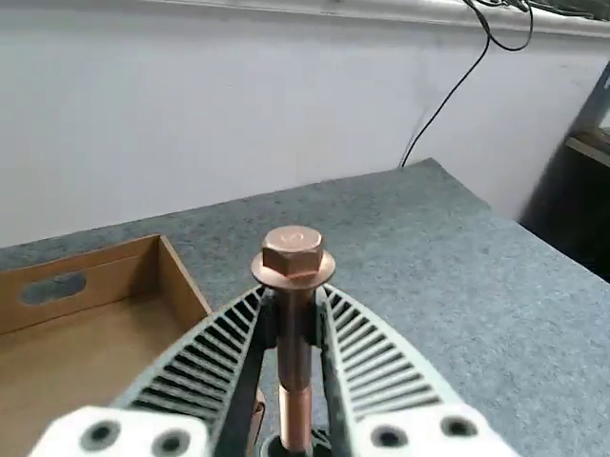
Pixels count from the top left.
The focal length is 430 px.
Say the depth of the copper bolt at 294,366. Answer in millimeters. 127 mm.
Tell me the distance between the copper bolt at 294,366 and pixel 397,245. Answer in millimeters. 454 mm.
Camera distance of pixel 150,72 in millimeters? 422 mm.
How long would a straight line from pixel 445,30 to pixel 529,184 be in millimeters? 650 mm.
